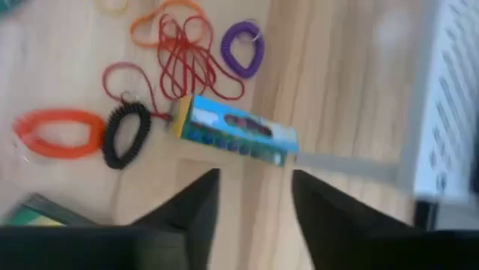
Determine whether the gripper is lined up with the small blue-and-white carton at column 233, row 129 to a tolerance of 0.03 meters. Return a boolean. Answer: true
how to center the jaws on the purple coil at column 245, row 49? left or right, up or down, how much Answer: 0.003 meters left; 0.052 meters up
How far forward, along the gripper's axis, is the small blue-and-white carton at column 233, row 129 from the tips of the jaws? Answer: 0.034 meters
From the fingertips, how far forward (along the gripper axis) is the purple coil at column 245, row 49? Answer: 0.172 meters
